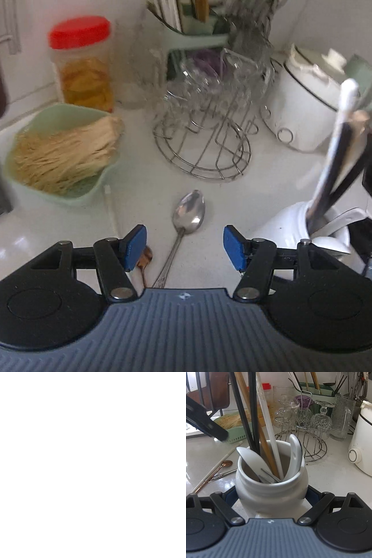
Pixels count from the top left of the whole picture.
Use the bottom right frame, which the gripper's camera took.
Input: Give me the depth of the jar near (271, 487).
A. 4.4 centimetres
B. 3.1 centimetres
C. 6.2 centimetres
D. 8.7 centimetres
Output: D
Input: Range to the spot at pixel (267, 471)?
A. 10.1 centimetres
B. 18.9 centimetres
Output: A
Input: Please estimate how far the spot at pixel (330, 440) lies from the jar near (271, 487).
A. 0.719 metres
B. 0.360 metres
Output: B
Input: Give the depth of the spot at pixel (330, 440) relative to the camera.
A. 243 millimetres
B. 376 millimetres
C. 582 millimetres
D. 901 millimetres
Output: B
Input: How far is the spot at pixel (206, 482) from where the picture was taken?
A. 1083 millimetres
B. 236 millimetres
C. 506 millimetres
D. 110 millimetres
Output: B
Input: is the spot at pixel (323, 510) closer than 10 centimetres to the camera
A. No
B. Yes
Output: B
